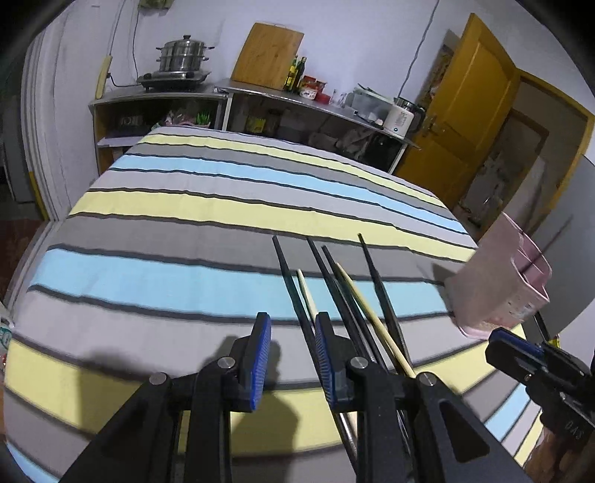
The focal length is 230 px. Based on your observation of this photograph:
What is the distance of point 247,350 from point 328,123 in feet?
5.07

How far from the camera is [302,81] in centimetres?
109.9

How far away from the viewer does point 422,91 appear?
1.20 metres

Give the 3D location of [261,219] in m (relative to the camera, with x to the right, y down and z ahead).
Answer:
(-0.037, -0.045, 0.251)

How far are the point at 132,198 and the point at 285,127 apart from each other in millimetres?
1299

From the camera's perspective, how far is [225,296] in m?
0.18

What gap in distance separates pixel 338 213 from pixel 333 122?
1.31 metres

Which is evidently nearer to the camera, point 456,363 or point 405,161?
point 456,363

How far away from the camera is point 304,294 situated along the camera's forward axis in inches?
7.90

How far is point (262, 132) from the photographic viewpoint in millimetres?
1266

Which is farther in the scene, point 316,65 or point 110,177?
point 316,65

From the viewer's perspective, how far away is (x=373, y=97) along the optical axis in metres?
1.07

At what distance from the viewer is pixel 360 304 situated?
21.2 centimetres

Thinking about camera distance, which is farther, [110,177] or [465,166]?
[465,166]

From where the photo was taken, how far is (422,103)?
1.21 meters

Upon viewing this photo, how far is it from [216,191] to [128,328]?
19.1 centimetres

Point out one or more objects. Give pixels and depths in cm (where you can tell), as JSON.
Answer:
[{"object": "pink holder", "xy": [502, 282]}, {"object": "striped cloth", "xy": [186, 275], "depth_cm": 17.6}, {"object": "chopsticks", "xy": [335, 294], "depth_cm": 21.0}]

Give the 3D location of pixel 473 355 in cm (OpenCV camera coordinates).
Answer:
(22.8, 12.2, 20.5)
